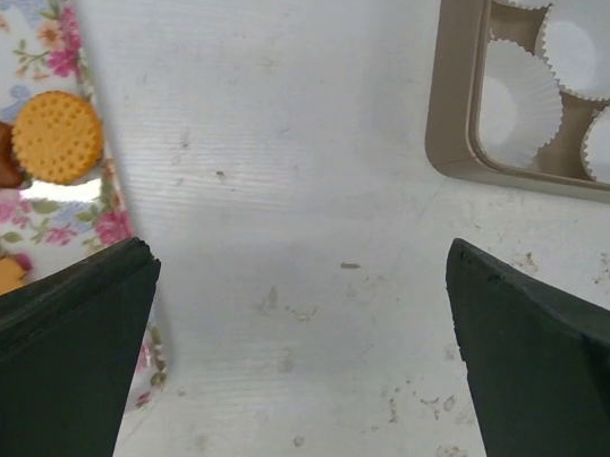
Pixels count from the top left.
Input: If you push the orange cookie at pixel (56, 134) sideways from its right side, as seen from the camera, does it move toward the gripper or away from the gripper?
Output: Away from the gripper.
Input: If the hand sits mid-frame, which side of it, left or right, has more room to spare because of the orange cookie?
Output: Right.
